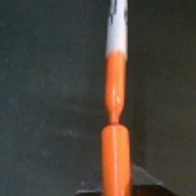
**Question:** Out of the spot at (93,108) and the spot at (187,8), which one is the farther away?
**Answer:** the spot at (187,8)

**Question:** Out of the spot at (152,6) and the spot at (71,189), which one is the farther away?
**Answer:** the spot at (152,6)

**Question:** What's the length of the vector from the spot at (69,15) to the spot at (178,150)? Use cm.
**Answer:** ~16.6 cm

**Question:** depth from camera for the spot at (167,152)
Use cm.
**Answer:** ~30.7 cm

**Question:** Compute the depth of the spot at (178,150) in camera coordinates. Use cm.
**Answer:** ~31.2 cm

